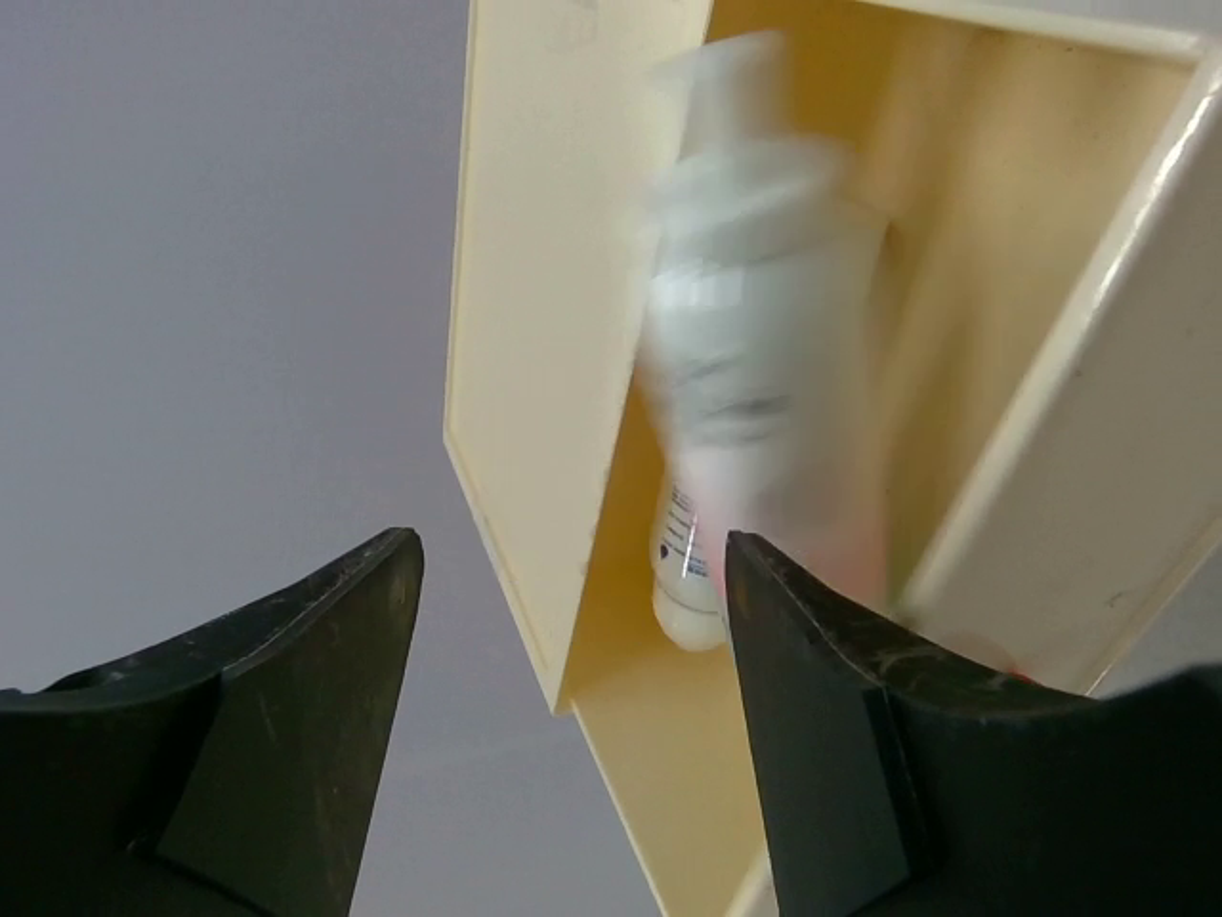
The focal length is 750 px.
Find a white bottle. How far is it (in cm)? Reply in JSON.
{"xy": [690, 606], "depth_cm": 23.1}
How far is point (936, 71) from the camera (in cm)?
18.6
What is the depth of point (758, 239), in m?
0.136
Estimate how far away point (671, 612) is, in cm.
23.9
